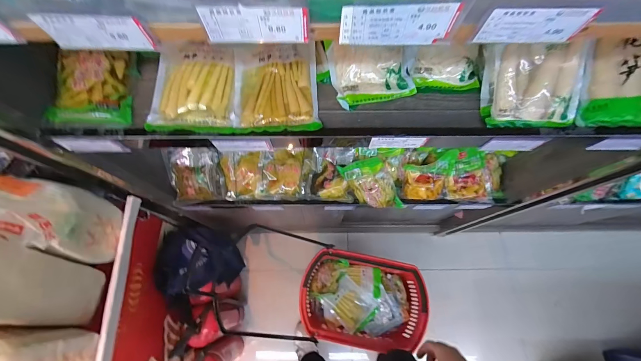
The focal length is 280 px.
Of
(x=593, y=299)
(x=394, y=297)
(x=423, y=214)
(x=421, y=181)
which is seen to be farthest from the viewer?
(x=593, y=299)

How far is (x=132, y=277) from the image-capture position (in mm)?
738

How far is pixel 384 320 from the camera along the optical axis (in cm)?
109.6

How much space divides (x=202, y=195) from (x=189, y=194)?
0.130 feet

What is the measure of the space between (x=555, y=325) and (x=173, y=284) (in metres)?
1.827

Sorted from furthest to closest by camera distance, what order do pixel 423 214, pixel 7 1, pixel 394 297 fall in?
pixel 423 214 > pixel 394 297 > pixel 7 1

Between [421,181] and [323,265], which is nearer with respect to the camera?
[421,181]

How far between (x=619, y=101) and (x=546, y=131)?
0.120 m

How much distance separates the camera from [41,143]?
18.68 inches

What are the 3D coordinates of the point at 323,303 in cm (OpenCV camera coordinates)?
(1.2, 48.2, 111.4)

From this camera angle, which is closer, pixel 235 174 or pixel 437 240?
pixel 235 174

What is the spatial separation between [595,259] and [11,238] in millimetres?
2306

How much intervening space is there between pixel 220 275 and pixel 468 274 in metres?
1.483

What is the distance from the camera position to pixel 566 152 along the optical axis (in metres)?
0.728

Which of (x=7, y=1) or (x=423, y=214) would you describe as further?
(x=423, y=214)

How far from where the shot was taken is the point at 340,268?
1.152 metres

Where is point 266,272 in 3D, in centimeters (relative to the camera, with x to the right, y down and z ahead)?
(-28.5, 48.9, 149.8)

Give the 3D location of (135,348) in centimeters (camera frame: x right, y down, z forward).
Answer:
(-48.0, 43.5, 73.0)

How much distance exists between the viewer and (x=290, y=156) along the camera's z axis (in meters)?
0.923

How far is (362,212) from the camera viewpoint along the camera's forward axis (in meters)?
1.308

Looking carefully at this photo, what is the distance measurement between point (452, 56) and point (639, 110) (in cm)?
32.4

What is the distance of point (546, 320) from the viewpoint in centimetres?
148.7

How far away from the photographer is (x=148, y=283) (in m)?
0.840
